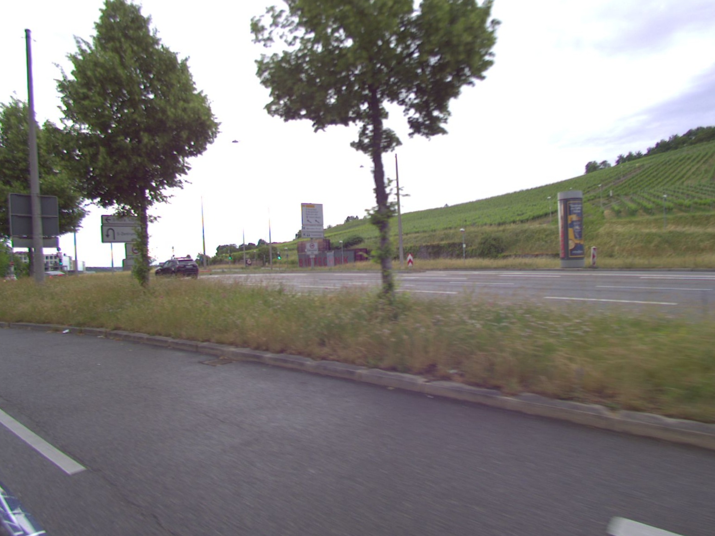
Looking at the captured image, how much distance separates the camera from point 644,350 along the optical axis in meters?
5.18

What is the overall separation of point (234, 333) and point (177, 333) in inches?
69.5

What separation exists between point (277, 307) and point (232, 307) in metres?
0.99

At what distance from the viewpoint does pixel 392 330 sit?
6975 millimetres

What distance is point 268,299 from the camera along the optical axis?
12237 mm

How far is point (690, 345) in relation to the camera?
192 inches

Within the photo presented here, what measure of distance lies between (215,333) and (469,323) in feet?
16.6

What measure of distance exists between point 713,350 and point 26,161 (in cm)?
2877

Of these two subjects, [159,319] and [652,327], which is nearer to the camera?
[652,327]

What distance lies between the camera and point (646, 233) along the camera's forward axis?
46.5 metres

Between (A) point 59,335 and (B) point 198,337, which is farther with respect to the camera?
(A) point 59,335

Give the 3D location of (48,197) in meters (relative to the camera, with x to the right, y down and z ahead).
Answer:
(-15.96, -3.52, 23.98)

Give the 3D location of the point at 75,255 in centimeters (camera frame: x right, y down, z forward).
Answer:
(-4653, -198, 7669)

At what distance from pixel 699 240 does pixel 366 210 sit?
45.6m

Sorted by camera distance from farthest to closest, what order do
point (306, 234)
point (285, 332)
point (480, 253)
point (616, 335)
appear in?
1. point (480, 253)
2. point (306, 234)
3. point (285, 332)
4. point (616, 335)

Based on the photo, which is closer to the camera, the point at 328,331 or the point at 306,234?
the point at 328,331

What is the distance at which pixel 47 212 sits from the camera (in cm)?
2139

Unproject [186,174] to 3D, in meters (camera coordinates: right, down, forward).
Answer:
(-5.60, -2.98, 15.15)

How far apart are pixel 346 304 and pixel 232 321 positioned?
101 inches

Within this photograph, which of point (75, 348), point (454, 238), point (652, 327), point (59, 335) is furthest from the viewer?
point (454, 238)

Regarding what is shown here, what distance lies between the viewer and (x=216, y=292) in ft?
41.6

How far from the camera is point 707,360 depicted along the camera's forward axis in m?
4.82

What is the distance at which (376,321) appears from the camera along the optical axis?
6959 millimetres
